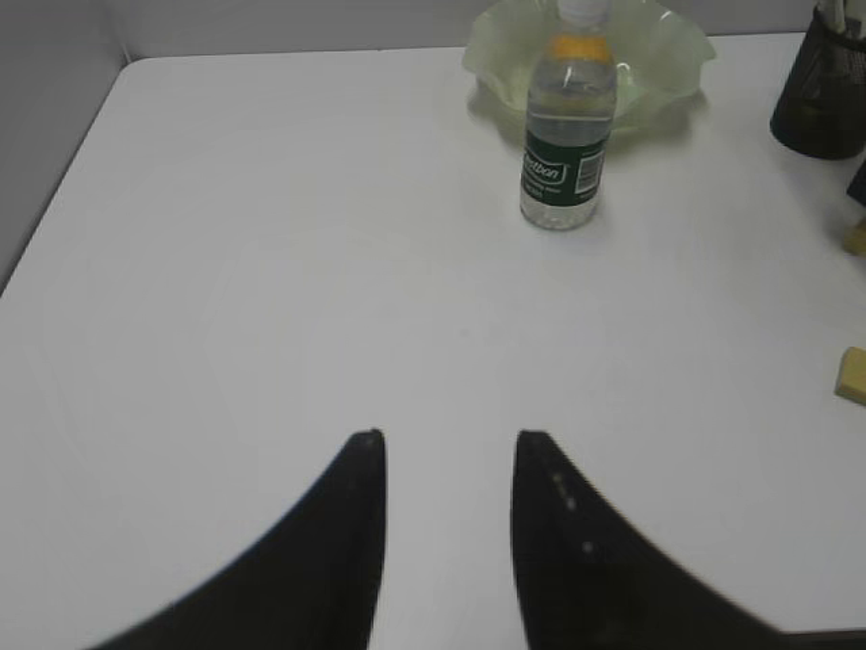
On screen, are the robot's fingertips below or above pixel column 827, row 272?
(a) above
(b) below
(b)
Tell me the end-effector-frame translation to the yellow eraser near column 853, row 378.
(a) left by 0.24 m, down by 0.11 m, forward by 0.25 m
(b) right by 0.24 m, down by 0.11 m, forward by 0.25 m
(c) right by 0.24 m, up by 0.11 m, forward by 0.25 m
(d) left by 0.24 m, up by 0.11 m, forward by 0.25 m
(b)
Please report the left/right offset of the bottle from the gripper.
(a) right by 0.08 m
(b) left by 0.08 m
(a)
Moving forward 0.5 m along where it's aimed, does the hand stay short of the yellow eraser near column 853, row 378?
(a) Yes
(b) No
(b)
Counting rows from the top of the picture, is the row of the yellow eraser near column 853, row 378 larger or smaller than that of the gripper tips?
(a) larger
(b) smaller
(b)
